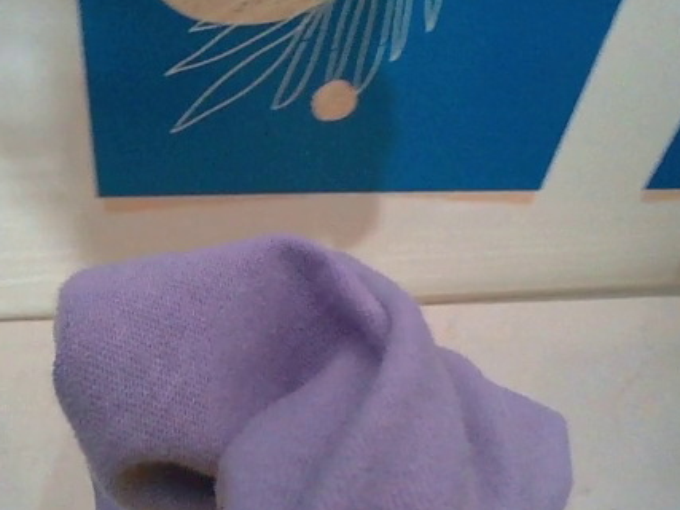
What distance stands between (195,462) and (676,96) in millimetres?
646

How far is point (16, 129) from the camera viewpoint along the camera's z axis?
17.69 inches

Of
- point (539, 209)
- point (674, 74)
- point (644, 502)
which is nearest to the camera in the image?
point (644, 502)

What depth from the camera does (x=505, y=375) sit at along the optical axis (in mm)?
602

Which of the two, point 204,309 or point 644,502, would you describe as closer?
point 204,309

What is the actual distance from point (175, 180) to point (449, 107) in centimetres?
23.7

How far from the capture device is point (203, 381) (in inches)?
2.78

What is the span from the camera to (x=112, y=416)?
2.66 inches

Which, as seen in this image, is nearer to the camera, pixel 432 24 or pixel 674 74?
pixel 432 24

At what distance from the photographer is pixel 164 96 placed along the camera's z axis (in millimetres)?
466

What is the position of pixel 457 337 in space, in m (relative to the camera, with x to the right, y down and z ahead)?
(0.117, 0.083, 0.632)

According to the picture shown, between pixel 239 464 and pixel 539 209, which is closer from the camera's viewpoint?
pixel 239 464

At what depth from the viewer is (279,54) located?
1.545ft

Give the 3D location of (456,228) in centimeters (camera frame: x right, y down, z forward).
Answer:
(11.5, -2.5, 63.2)

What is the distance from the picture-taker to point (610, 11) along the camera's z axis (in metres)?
0.526

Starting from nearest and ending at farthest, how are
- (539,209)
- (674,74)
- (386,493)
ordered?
(386,493) → (674,74) → (539,209)

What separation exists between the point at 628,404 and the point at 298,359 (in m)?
0.605

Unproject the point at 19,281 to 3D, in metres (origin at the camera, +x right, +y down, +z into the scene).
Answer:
(-0.280, 0.023, 0.531)

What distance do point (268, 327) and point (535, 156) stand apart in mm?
566

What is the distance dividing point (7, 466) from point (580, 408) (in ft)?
1.607

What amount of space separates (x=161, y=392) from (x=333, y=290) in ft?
0.077

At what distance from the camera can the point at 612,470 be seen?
533 millimetres

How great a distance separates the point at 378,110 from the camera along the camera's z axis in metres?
0.524
